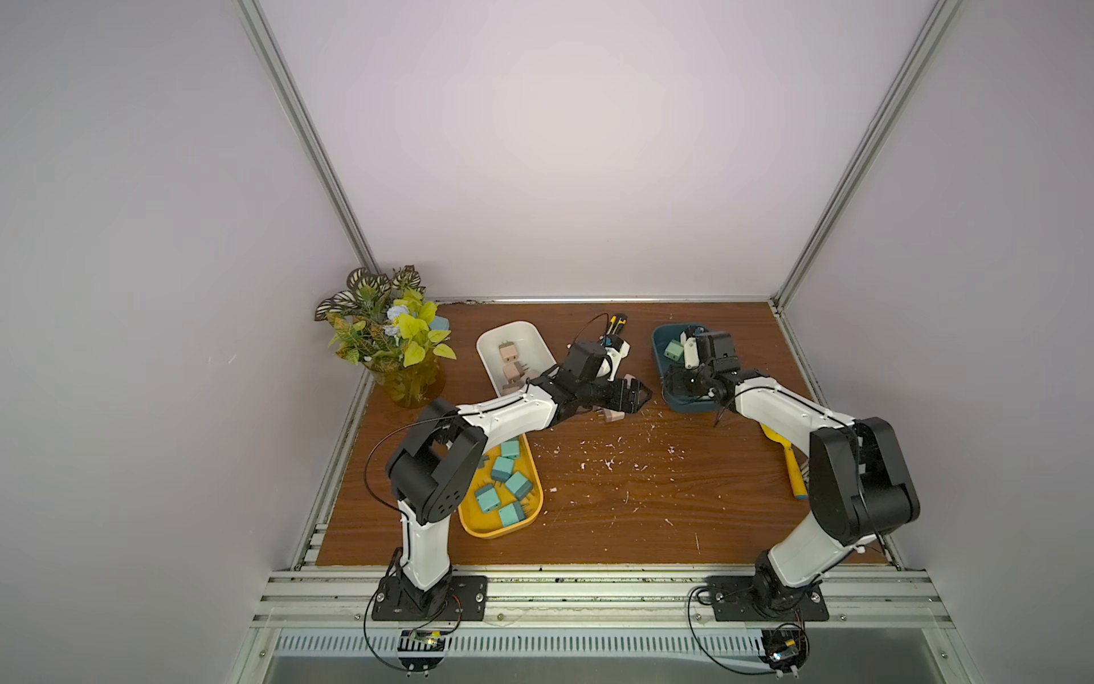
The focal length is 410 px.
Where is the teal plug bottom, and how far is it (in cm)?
(519, 485), 85.6 cm
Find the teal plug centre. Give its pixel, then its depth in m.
(502, 468), 0.887 m
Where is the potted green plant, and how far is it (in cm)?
(388, 325), 84.8 cm
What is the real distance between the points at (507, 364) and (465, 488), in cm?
56.7
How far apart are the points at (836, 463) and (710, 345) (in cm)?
31.3
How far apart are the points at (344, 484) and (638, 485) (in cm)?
63.9
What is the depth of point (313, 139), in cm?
87.2
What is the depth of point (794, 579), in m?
0.61
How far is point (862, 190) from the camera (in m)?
0.94
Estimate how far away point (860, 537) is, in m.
0.47
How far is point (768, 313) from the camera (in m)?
1.21
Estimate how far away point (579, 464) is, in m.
0.92
